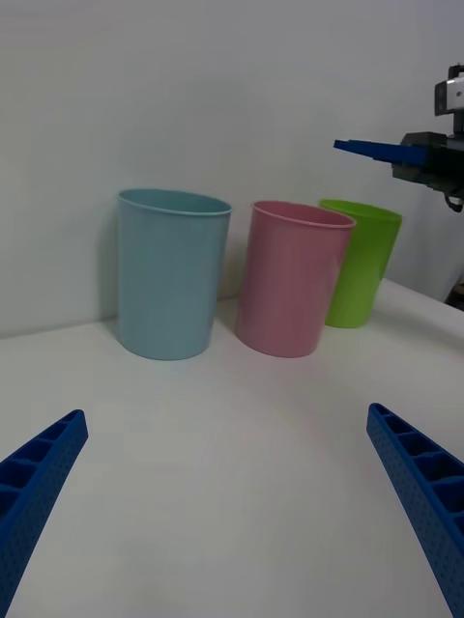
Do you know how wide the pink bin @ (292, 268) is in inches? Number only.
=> 5.2
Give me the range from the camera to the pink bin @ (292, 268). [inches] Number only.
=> 20.3
